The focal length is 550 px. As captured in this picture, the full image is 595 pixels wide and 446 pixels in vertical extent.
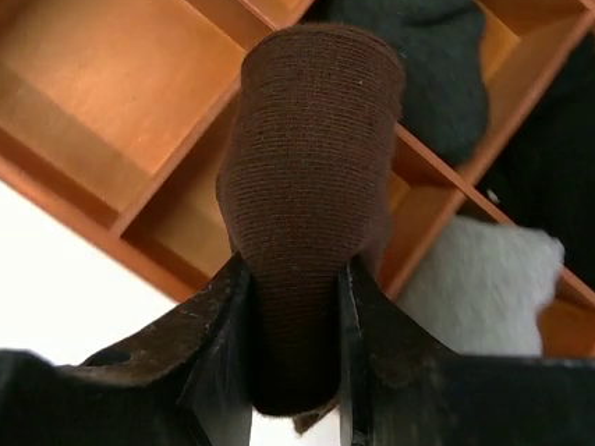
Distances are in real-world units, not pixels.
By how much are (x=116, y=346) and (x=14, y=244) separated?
0.145 meters

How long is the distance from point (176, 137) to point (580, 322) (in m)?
0.175

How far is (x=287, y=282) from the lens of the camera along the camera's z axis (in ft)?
0.399

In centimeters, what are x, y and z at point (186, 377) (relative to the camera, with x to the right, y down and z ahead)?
(-1.4, 1.9, 7.1)

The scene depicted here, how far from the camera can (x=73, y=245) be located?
20.9cm

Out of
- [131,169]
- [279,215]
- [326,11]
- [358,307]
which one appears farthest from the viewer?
[131,169]

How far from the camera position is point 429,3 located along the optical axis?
0.174 meters

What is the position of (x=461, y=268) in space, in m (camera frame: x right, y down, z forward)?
(0.055, 0.015, 0.182)

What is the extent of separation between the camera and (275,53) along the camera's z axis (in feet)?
0.417

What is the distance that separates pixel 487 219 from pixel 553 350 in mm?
69

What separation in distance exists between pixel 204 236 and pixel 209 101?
2.07 inches

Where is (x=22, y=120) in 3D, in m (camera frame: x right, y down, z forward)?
(-0.099, -0.037, 0.199)

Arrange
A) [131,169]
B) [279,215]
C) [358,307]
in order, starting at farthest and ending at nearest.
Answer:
[131,169] → [279,215] → [358,307]

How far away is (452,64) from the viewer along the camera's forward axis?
0.182 meters

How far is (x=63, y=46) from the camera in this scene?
7.81 inches

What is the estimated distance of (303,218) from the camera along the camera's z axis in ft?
0.397

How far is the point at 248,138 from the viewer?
0.417 ft

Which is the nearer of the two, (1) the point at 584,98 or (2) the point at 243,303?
(2) the point at 243,303

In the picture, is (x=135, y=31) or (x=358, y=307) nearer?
(x=358, y=307)

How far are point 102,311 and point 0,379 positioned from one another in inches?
7.36

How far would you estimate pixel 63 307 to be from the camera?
0.693ft

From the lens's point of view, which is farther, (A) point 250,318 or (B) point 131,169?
(B) point 131,169

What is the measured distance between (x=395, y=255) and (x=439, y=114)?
52 millimetres
